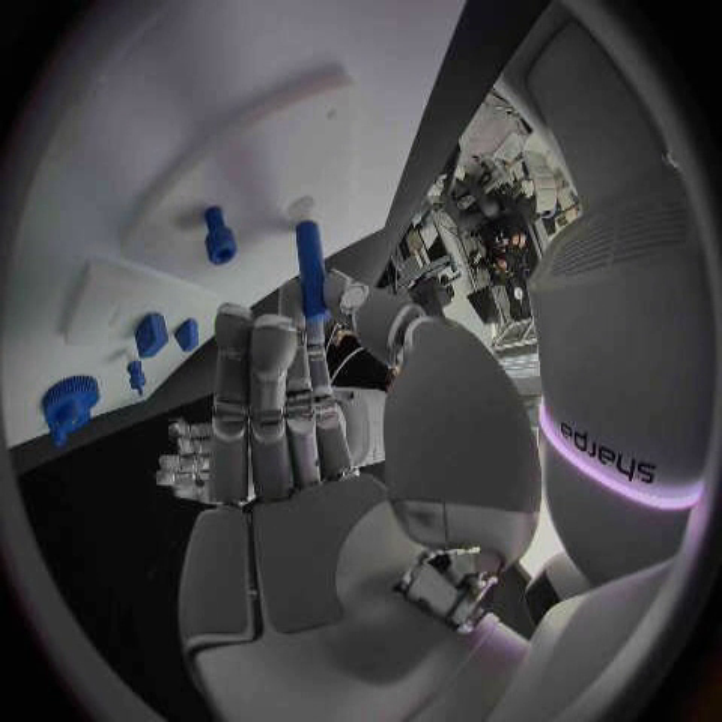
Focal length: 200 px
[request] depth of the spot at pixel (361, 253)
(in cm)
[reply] ~26.9 centimeters
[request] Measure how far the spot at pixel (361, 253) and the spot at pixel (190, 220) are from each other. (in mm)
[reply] ~231 millimeters
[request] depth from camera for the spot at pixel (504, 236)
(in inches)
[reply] ~79.1 inches
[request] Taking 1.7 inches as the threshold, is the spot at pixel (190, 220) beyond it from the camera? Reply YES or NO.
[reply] YES
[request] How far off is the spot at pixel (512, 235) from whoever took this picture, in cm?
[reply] ~194.8 centimeters
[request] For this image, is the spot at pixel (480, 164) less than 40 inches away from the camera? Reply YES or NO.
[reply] NO
